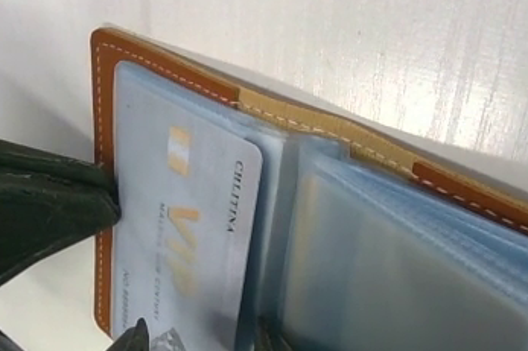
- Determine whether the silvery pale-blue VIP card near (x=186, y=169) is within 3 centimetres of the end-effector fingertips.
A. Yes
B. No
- B
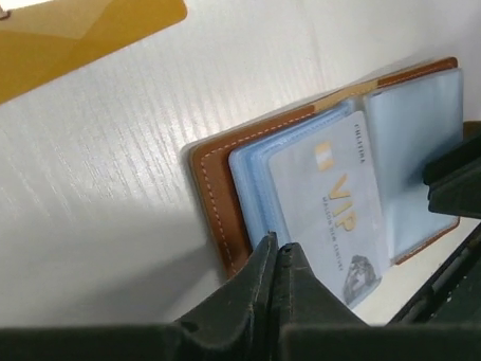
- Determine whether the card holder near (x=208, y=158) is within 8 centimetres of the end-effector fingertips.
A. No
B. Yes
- B
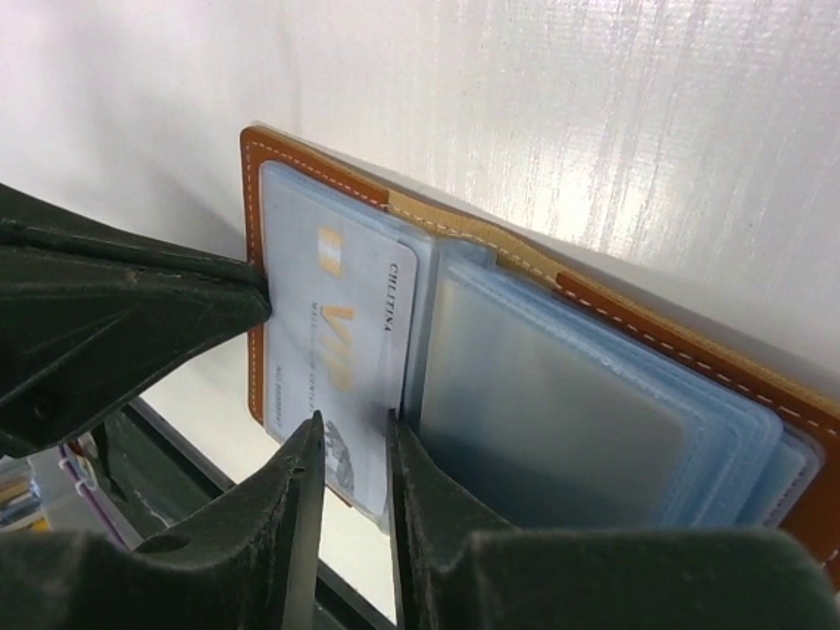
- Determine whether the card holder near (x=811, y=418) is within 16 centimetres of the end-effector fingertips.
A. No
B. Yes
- B
